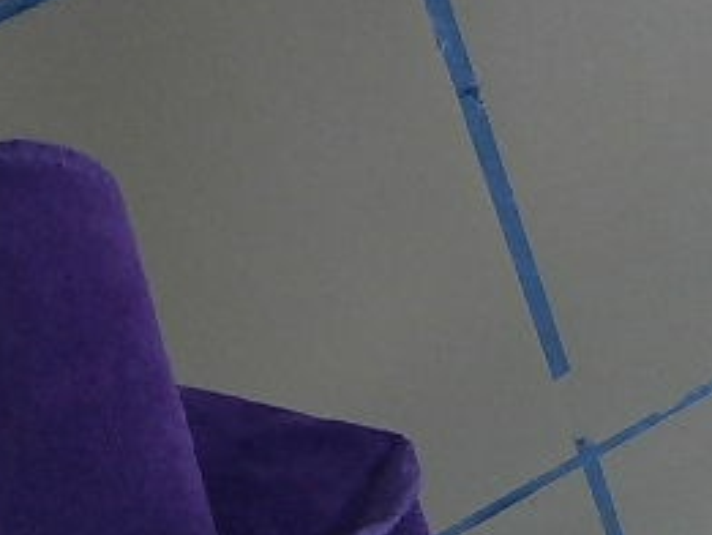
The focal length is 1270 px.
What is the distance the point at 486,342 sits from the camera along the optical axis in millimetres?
617

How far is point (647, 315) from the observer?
653 millimetres

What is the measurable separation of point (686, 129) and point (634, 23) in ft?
0.24

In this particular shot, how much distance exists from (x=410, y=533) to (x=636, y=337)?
0.43 metres

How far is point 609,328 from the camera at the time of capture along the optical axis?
647 millimetres

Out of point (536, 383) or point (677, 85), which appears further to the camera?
point (536, 383)

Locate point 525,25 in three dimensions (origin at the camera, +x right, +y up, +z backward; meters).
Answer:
(0.068, 0.098, -0.510)

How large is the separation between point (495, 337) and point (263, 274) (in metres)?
0.14

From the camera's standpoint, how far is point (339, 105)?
1.635ft

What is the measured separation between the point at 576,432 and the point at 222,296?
0.24 metres

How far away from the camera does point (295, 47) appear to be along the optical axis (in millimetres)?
474

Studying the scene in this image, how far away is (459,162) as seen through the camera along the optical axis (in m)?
0.54

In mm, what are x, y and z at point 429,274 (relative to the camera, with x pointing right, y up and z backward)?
(33, -3, -575)

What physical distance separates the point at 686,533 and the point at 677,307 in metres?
0.20

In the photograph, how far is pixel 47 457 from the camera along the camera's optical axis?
0.24 metres

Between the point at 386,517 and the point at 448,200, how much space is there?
0.31 metres

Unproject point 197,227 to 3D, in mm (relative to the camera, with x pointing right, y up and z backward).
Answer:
(-64, 16, -508)

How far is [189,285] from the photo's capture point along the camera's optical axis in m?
0.53

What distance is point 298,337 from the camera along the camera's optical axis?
0.57 metres
